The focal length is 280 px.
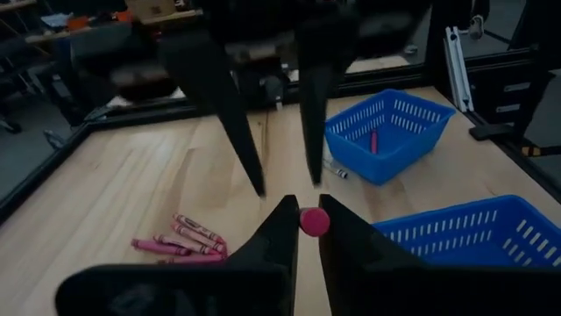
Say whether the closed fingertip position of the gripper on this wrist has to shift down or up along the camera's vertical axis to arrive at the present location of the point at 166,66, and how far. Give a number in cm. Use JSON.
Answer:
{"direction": "up", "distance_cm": 6.4}

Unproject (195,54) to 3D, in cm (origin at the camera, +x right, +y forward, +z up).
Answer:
(-4.0, 13.2, 4.9)

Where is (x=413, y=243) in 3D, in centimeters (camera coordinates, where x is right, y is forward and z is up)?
(12.2, 26.3, -7.7)

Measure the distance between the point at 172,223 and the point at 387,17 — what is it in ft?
1.085

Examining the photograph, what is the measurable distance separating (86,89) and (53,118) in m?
0.804

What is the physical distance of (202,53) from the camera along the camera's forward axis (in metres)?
0.132

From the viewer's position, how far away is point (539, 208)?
0.304 meters

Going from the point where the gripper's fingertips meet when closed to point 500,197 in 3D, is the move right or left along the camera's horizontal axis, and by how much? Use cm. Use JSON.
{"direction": "right", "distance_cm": 18.5}

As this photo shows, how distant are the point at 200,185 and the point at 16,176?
2.486 meters

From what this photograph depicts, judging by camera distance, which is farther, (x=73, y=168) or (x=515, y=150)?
(x=73, y=168)

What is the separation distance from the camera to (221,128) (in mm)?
545

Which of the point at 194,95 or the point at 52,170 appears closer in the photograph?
the point at 194,95

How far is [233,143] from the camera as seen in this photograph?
0.137 metres

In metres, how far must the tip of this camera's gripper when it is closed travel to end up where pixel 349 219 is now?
0.028

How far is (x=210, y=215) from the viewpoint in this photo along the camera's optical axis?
36.7 cm

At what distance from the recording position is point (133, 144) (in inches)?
21.54

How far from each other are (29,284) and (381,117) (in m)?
0.515

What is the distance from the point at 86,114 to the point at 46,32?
0.774 meters

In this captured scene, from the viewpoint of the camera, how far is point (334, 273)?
80 mm

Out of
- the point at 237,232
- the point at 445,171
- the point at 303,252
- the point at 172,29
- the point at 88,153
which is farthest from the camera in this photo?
the point at 88,153

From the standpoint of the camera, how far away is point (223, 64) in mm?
135

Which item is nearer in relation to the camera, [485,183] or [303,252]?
[303,252]

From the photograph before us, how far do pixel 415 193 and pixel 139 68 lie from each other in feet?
1.054

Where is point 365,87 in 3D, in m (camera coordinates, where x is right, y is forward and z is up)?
(0.168, 0.569, 0.147)

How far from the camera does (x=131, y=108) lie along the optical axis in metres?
0.643

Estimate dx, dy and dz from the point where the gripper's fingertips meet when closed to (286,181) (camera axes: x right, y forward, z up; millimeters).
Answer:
(-5, 288, -10)

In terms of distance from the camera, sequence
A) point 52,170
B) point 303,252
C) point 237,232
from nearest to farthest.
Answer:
point 303,252
point 237,232
point 52,170
